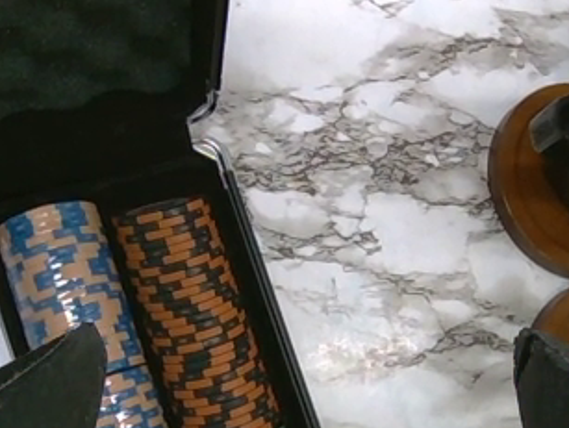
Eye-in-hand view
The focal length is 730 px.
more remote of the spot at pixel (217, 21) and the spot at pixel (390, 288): spot at pixel (390, 288)
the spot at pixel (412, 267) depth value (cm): 35.7
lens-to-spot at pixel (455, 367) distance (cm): 34.7
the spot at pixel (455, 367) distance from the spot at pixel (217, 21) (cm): 19.8
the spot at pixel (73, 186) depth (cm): 29.0
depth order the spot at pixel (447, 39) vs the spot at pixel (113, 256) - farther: spot at pixel (447, 39)
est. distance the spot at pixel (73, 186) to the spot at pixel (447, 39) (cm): 21.8
